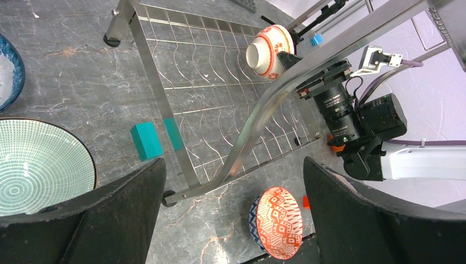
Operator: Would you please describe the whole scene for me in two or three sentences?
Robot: A black robot arm is reaching over a metal wire rack, with a white and orange patterned dish at its gripper. Several bowls and a small teal block lie around the rack on a mottled grey surface. Two dark fingers of the camera's own gripper show at the bottom of the view.
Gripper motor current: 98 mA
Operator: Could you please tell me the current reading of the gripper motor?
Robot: The gripper motor current reads 98 mA.
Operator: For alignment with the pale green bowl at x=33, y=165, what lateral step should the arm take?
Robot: left: 200 millimetres
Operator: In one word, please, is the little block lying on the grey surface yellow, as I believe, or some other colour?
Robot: Teal
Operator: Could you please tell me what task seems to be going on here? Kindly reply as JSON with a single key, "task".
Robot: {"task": "placing dishes in a metal rack"}
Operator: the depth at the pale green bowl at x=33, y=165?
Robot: approximately 233 millimetres
